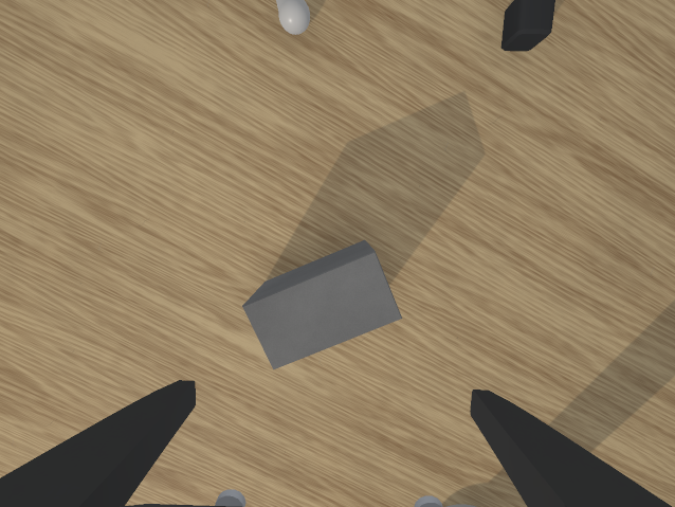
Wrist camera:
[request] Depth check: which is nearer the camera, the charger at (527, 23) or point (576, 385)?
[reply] The charger at (527, 23).
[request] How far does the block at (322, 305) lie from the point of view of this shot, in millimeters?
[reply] Approximately 204 mm.
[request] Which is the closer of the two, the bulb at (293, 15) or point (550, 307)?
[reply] The bulb at (293, 15).
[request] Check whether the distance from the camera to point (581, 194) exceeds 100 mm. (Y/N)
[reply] Y.
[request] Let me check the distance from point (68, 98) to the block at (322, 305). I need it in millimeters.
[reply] Approximately 271 mm.
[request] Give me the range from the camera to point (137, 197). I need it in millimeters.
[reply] Approximately 259 mm.
